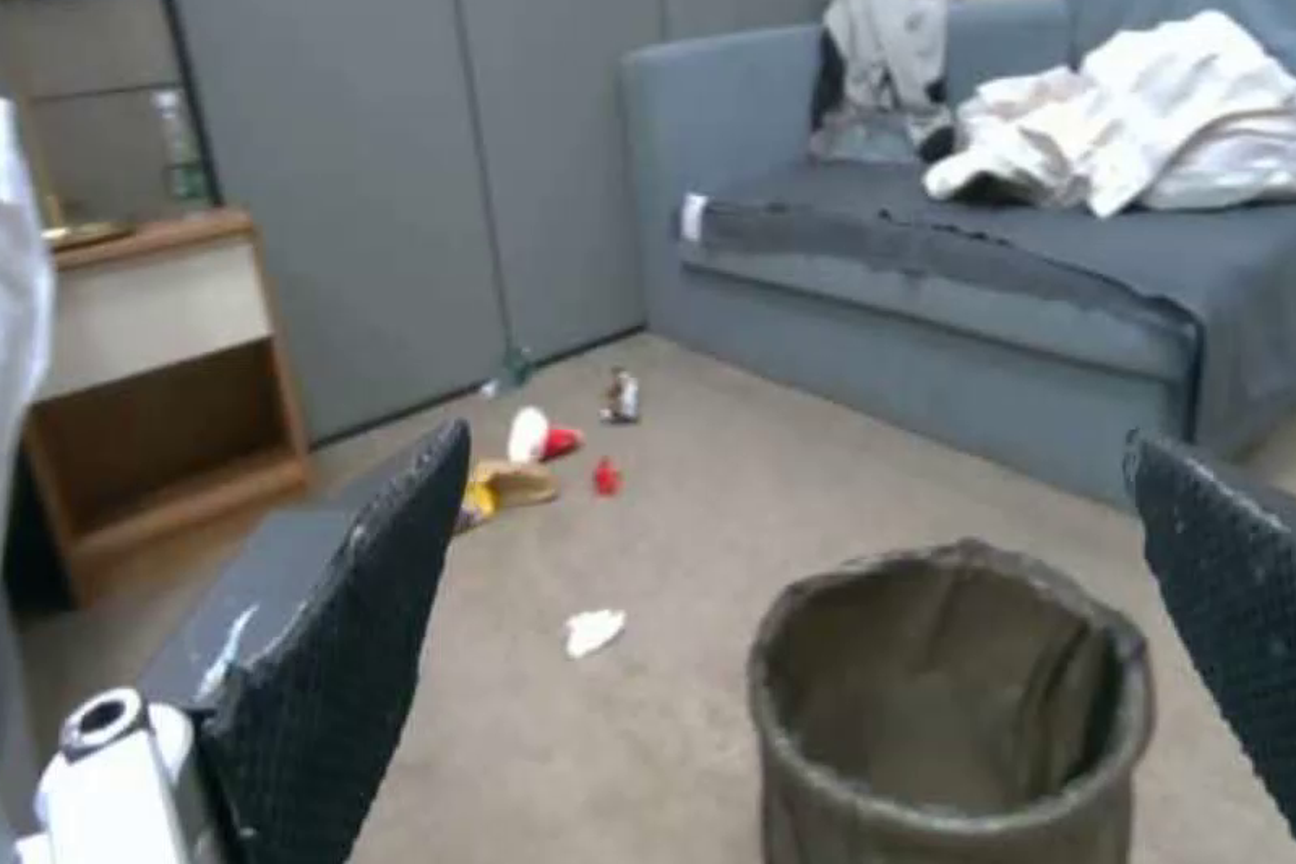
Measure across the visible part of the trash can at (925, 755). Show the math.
Actual size ≈ 21.1 cm
Opposite edges: (759, 750), (1137, 763)
Apparent size = √((1137 − 759)² + (763 − 750)²) = 378 px
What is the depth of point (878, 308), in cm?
145.1
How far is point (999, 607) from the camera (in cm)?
60.8
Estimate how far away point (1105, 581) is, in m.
1.058
